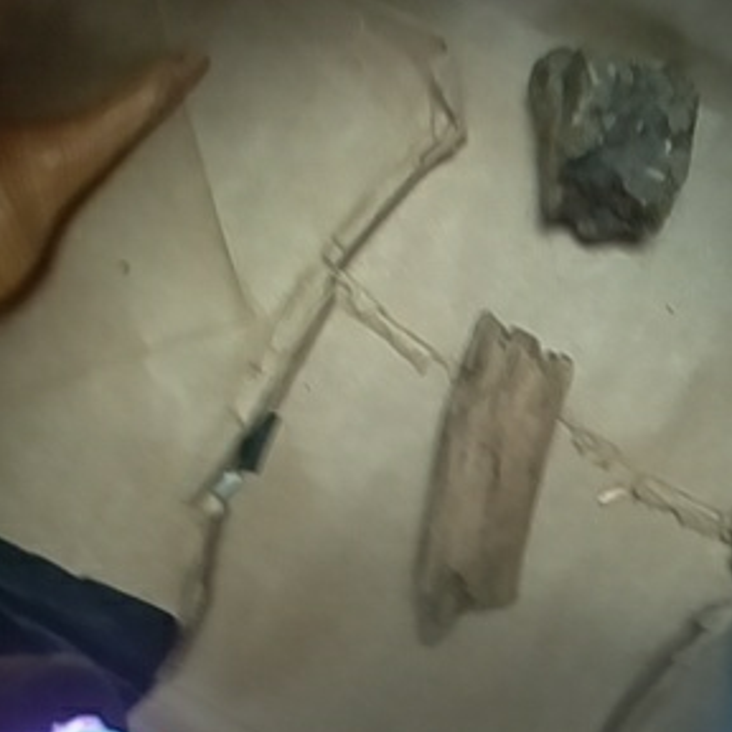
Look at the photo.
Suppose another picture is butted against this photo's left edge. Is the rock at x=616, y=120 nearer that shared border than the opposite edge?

No.

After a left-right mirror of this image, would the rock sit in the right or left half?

Left.

